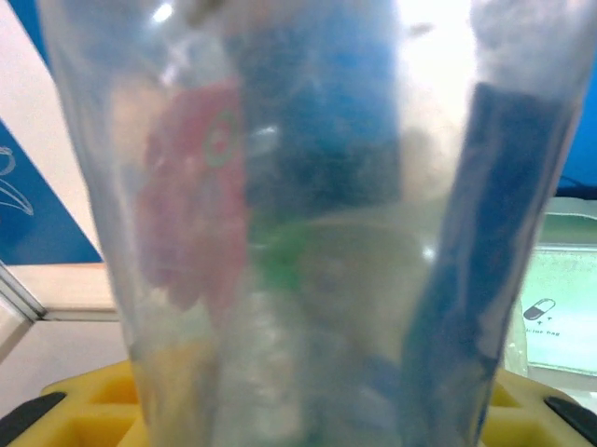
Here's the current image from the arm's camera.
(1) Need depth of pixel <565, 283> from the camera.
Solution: About 39.0 centimetres.
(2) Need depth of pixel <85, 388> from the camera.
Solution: About 6.4 centimetres.
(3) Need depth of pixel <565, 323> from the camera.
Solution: About 42.1 centimetres.
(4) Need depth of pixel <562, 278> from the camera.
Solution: About 38.7 centimetres.
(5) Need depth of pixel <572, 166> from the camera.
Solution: About 41.4 centimetres.
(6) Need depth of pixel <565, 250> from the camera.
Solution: About 36.8 centimetres.
